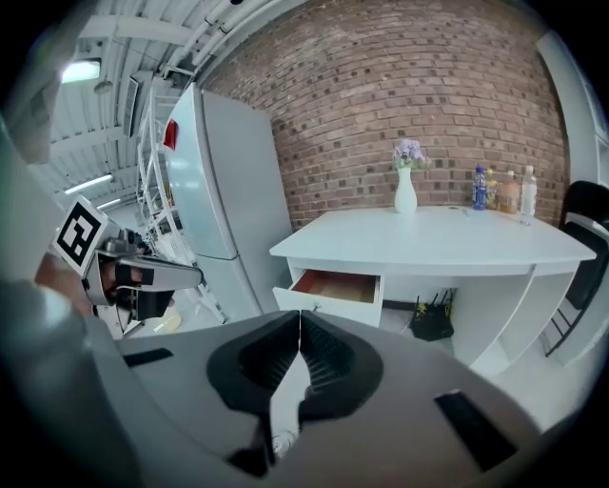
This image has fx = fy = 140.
I'm trying to tell which is farther from the camera, the spot at [262, 149] or the spot at [389, 217]. spot at [262, 149]
I'm trying to tell which is farther from the camera, the spot at [251, 267] or the spot at [331, 232]. spot at [251, 267]
I'm trying to tell which is farther from the camera, the spot at [422, 335] or the spot at [418, 306]. spot at [418, 306]
Is the spot at [323, 126] nearer than 140 cm to the camera or not? (Y/N) Y
How far apart, point to point, are the spot at [389, 217] and the spot at [422, 335] in centimeters? 78.1
Estimate the distance that separates the spot at [418, 306] and the spot at [331, 232]. (Unit: centimeters) 85.6
